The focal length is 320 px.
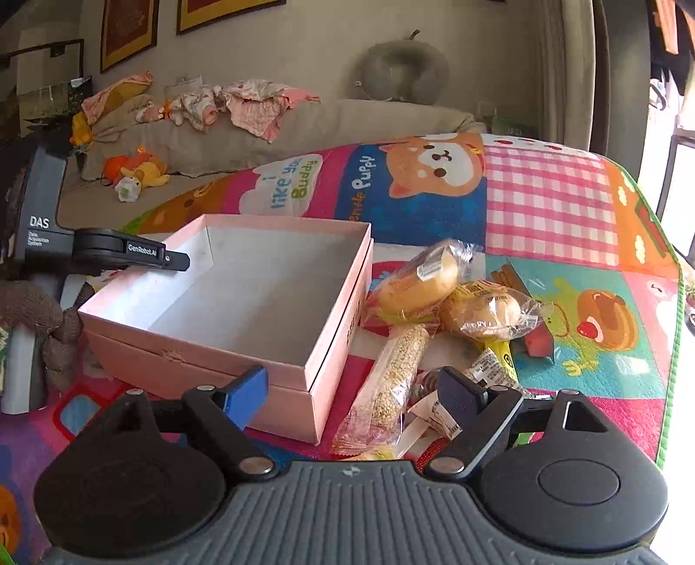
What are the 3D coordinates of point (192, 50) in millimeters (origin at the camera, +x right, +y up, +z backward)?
(-823, 1264, -1168)

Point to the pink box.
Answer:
(330, 348)

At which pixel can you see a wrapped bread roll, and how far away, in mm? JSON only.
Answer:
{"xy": [417, 278], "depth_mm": 241}

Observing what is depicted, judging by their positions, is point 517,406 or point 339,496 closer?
point 339,496

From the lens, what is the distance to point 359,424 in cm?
18.3

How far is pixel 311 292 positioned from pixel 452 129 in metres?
0.854

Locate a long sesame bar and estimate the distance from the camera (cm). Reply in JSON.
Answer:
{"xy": [391, 378], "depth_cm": 20.5}

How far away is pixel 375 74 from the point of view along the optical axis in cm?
97.8

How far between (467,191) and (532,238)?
4.09 inches

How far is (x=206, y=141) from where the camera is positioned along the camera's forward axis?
1.156m

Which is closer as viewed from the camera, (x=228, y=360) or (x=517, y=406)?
(x=517, y=406)

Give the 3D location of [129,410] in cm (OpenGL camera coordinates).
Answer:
(-6.2, -3.3, -7.1)

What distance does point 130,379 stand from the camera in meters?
0.199

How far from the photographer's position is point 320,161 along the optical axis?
1.529ft

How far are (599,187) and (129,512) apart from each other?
531 mm

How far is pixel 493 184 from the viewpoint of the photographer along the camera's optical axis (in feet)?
1.243

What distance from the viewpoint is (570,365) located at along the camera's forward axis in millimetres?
235

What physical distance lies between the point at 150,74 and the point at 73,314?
75.98 inches

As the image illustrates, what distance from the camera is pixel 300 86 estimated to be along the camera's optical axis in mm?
1140

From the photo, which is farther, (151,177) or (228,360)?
(151,177)
